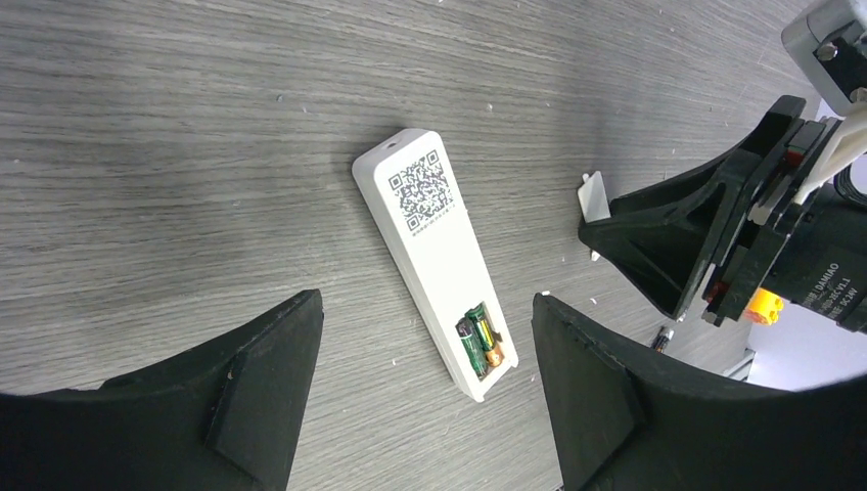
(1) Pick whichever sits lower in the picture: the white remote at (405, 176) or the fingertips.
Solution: The fingertips.
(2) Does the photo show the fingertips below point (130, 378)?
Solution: No.
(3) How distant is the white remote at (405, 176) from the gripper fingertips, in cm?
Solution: About 5.3 cm.
